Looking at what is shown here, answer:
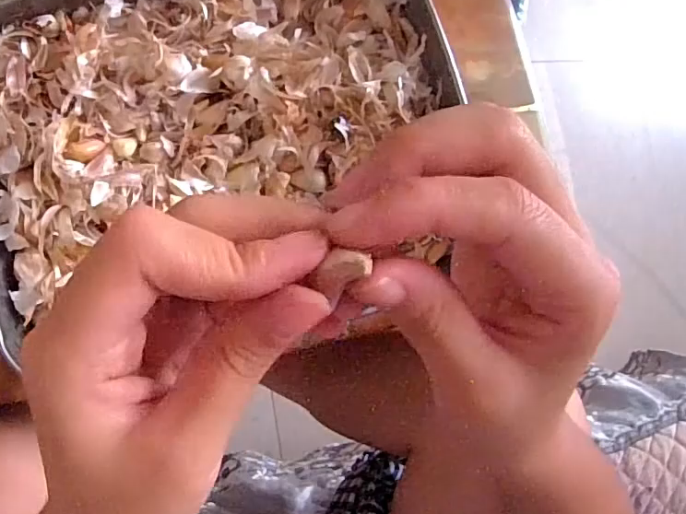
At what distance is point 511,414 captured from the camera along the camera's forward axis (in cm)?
15.0

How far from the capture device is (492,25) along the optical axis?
1.138 ft

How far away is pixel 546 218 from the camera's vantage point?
124mm

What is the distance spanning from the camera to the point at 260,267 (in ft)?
0.366

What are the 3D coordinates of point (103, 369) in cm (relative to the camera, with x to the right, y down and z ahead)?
(-5.0, 2.4, 11.2)

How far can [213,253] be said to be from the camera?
10.9cm

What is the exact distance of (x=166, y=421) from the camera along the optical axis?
0.119 metres

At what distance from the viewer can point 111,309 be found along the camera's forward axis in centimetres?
10.6

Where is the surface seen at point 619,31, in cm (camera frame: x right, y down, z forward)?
(56.9, -42.6, 95.8)

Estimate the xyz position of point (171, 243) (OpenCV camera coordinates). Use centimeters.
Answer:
(-3.3, -0.3, 10.6)

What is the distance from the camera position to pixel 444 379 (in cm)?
14.2

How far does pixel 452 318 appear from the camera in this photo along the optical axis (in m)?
0.136
